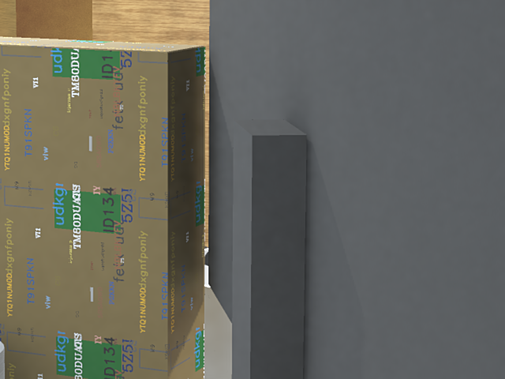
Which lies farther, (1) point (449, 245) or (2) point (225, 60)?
(2) point (225, 60)

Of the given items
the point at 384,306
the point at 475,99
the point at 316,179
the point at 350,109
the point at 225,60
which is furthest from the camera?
the point at 225,60

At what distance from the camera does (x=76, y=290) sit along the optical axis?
1.02 m

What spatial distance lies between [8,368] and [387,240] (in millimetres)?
548

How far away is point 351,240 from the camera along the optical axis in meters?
0.62

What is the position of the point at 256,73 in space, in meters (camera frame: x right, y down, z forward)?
(0.002, -0.063, 0.839)

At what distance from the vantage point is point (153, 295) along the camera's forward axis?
1003mm

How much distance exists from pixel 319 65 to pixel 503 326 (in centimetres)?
26.1

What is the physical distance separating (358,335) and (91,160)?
16.79 inches

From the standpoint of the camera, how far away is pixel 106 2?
462.1cm

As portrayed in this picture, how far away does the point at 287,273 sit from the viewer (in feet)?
2.32

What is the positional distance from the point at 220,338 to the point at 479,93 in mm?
675

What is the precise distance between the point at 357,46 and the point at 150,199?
0.41m

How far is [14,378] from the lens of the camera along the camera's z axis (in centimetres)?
105.5

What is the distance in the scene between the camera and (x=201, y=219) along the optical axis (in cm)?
104.0

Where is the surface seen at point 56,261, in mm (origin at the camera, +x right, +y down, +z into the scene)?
(-131, 48, 1027)

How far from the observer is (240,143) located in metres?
0.73

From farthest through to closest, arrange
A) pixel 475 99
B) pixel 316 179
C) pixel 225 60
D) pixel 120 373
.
pixel 120 373 → pixel 225 60 → pixel 316 179 → pixel 475 99

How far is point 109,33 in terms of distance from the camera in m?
4.63

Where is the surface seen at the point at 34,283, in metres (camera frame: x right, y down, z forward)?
(-0.147, 0.063, 1.037)

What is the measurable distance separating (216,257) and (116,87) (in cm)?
12.8

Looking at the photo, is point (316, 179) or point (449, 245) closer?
point (449, 245)
